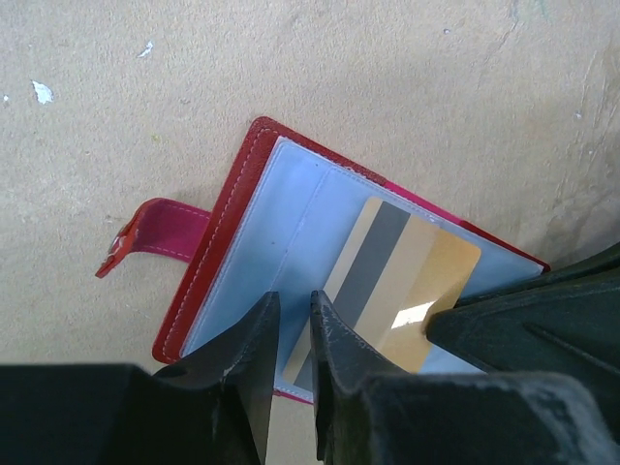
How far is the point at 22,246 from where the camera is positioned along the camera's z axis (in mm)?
131

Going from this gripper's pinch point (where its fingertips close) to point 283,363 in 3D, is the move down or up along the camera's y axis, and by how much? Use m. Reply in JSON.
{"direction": "down", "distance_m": 0.029}

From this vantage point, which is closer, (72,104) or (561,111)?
(72,104)

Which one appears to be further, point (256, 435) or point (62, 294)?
point (62, 294)

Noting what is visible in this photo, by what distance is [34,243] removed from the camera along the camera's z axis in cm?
13.2

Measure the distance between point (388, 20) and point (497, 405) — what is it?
153 mm

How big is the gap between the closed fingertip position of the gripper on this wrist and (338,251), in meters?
0.026

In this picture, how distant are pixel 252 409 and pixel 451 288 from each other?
0.109 metres

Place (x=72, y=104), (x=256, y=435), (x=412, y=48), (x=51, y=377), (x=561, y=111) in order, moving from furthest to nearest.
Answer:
(x=561, y=111) > (x=412, y=48) > (x=72, y=104) > (x=256, y=435) > (x=51, y=377)

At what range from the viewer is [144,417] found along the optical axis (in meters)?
0.036

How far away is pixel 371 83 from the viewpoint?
151mm

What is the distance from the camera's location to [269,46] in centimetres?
13.9

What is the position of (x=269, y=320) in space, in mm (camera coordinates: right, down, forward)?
(-13, 25, 111)

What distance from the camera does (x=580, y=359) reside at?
13.3cm

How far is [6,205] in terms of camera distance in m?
0.127

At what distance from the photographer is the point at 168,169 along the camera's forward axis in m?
0.138

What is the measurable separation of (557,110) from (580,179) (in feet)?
0.123

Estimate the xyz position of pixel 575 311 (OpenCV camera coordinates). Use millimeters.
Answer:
(93, 27, 133)

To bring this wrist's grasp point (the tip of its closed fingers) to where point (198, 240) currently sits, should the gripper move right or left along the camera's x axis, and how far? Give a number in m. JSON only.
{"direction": "left", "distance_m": 0.036}

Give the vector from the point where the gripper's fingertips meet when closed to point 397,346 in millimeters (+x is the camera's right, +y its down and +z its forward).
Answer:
(44, 23, 14)

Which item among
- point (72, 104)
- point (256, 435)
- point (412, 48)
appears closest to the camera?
point (256, 435)

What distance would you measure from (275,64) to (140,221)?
7.6cm

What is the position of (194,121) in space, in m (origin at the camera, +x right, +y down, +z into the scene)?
(-0.044, -0.042, 0.137)

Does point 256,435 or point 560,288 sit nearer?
point 256,435

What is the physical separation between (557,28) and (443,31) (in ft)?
0.189

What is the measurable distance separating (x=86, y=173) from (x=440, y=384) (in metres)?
0.139

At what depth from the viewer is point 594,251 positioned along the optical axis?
0.196 meters
